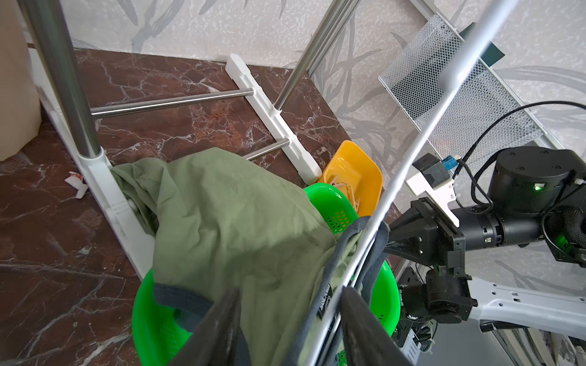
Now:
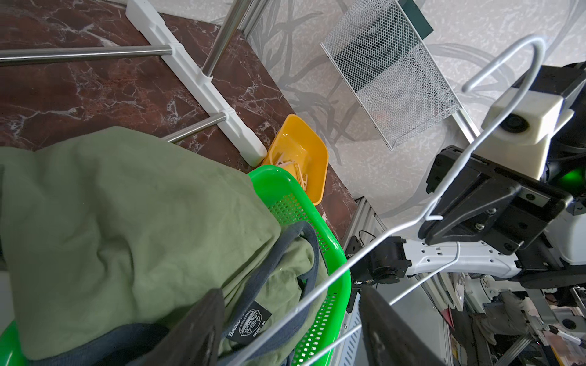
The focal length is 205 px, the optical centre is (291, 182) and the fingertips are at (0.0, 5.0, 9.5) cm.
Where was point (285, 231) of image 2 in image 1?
[333, 238]
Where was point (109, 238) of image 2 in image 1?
[206, 221]
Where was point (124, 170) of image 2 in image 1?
[218, 177]
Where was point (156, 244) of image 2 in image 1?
[234, 229]
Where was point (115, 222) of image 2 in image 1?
[210, 210]
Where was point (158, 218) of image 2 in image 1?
[236, 211]
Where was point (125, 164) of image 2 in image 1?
[219, 173]
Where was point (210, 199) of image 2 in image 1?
[273, 203]
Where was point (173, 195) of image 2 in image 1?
[248, 198]
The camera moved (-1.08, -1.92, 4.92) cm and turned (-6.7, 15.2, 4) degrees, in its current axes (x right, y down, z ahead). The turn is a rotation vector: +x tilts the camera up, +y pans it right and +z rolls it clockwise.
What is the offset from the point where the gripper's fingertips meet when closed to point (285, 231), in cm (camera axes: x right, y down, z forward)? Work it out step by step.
In image 1: (333, 238)
Lens distortion: small
With the camera's turn undone = (333, 238) rotated by (6.7, -15.2, -4) degrees = (280, 211)
Shift in y = 211 − 231 = -20 px
Pixels from centre = 211 − 182 = 29 px
Depth = (focal length × move down − pixels from centre × move ahead) ÷ shift = (205 × (-1.92) − 29 × 4.92) ÷ (-20) = (-393.6 − 142.68) ÷ (-20) = -536.28 ÷ (-20) = 26.8 cm
Right of the camera ≈ -0.8 cm
Down from the camera ≈ 6.1 cm
From the fingertips = (right, down, depth) − fingertips = (-0.8, 6.1, 26.8) − (0.0, 5.0, 9.5) = (-0.8, 1.1, 17.3) cm
Between the fingers? no
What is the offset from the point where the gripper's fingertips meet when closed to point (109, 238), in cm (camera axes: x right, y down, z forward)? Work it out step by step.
In image 1: (206, 221)
Lens distortion: small
With the camera's turn undone = (206, 221) rotated by (6.7, -15.2, -4) degrees = (138, 209)
Shift in x = 138 − 109 = 29 px
Pixels from centre = 138 − 291 = -153 px
Depth = (focal length × move right − pixels from centre × move ahead) ÷ shift = (205 × (-1.08) − (-153) × 4.92) ÷ 29 = (-221.4 − (-752.76)) ÷ 29 = 531.36 ÷ 29 = 18.3 cm
Right of the camera ≈ -16.3 cm
Down from the camera ≈ 4.8 cm
From the fingertips = (right, down, depth) − fingertips = (-16.3, 4.8, 18.3) − (0.0, 5.0, 9.5) = (-16.3, -0.2, 8.8) cm
Between the fingers? no
